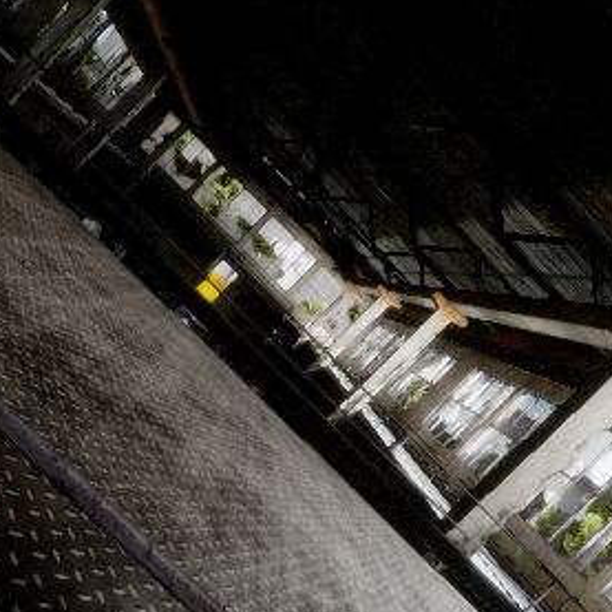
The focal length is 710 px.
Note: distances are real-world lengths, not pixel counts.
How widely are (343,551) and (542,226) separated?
12.6 metres

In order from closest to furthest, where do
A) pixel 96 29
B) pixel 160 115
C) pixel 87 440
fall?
pixel 87 440 → pixel 96 29 → pixel 160 115

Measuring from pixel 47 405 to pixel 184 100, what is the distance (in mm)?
32194

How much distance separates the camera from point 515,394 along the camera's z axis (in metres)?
19.4

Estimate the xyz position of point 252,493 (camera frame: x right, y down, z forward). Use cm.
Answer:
(-25, 86, 318)

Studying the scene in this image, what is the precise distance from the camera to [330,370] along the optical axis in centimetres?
2775

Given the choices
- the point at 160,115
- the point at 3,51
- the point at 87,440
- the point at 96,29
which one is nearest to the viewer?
the point at 87,440

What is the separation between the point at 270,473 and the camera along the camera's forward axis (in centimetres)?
381

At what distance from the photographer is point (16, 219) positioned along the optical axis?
149 inches

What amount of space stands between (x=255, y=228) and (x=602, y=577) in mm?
32051

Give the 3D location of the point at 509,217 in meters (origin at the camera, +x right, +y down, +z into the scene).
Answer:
(4.49, -1.94, 16.29)

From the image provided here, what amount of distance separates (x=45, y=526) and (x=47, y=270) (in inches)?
84.3

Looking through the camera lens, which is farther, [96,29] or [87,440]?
[96,29]

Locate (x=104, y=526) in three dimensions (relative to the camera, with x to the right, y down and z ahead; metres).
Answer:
(-0.24, 0.26, 0.81)

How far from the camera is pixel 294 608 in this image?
94.4 inches

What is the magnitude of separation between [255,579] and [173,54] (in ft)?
86.6

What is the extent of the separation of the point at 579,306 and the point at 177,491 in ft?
36.2

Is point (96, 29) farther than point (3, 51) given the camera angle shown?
Yes

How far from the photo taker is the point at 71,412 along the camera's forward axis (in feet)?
7.19

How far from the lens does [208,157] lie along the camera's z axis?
4820 centimetres

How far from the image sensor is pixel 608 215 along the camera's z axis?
12276 millimetres

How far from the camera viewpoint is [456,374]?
24.3 metres
